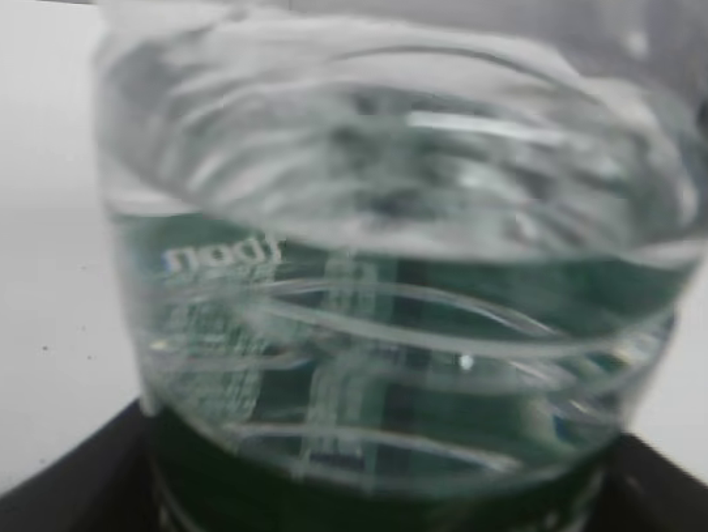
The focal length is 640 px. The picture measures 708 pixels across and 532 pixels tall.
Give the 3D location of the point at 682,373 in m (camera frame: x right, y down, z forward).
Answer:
(0.093, 0.030, 0.184)

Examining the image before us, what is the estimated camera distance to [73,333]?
5.93 inches

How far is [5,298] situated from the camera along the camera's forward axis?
155mm

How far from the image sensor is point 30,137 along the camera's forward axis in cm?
21.6

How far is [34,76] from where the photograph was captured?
0.828ft

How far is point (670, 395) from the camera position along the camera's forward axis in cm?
17.5

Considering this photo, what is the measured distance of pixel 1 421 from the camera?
0.128 m

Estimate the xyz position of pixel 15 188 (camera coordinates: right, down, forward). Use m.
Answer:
(-0.101, -0.023, 0.191)

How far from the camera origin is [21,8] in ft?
1.016

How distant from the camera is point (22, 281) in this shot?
6.34 inches

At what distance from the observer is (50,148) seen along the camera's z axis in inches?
8.42

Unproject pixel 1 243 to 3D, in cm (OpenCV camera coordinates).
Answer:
(-9.3, -0.6, 17.0)
